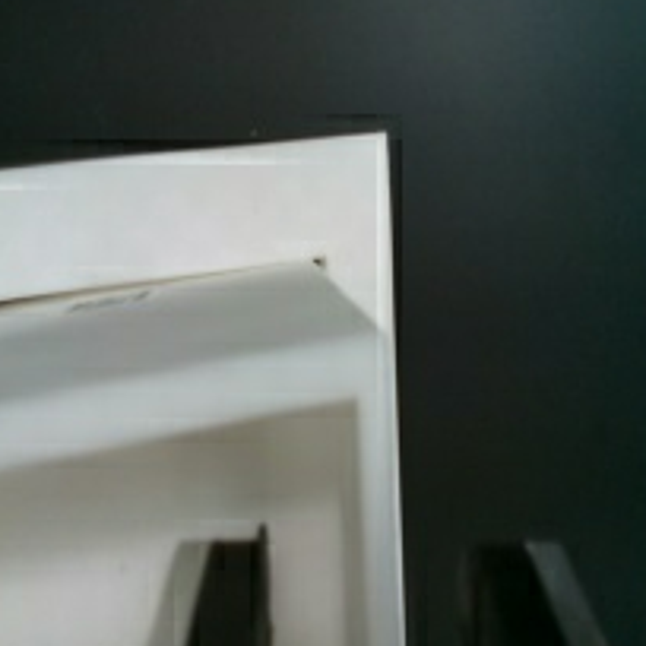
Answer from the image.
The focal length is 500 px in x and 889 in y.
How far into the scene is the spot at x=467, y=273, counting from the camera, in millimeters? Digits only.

187

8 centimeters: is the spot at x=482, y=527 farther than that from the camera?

yes

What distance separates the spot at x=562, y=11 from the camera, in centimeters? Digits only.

18.5

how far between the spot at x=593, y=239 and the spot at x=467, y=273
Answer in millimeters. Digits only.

51

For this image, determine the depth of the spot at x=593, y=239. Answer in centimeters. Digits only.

19.2

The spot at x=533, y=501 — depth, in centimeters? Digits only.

19.6

